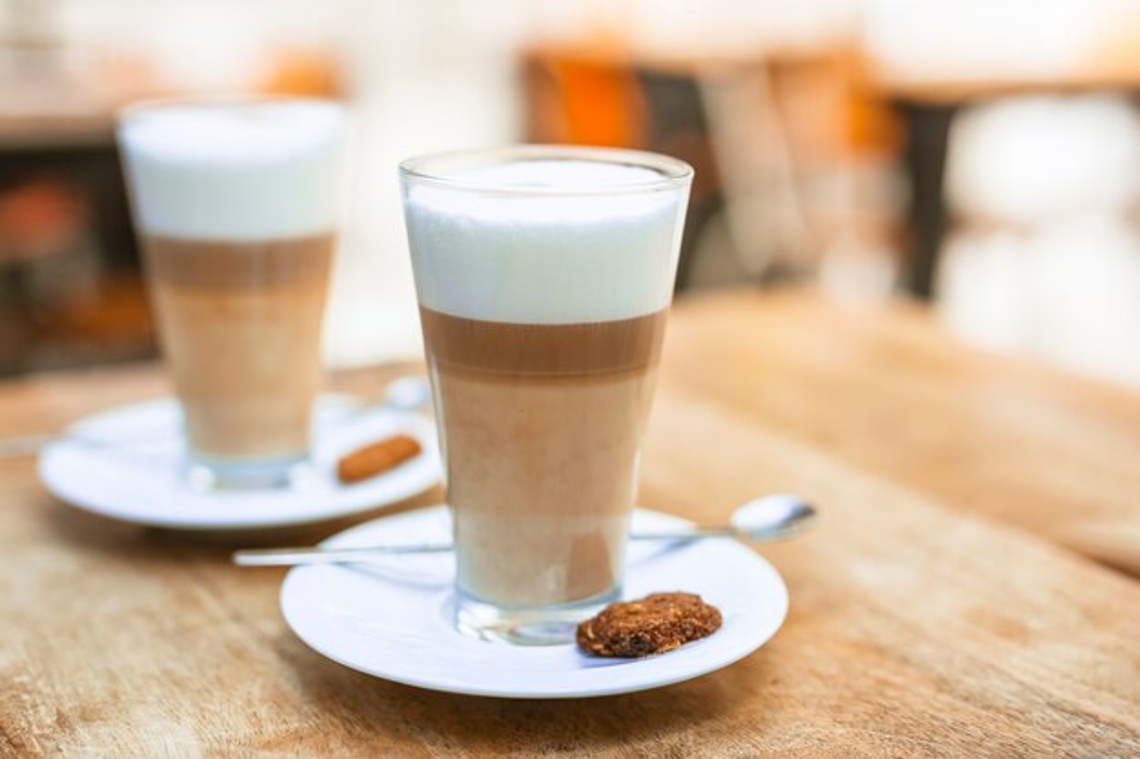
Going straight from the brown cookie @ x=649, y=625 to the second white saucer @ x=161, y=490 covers 22.3 centimetres.
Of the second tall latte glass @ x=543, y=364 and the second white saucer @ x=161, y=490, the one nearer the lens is the second tall latte glass.
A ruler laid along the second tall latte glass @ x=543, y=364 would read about 14.2 centimetres.
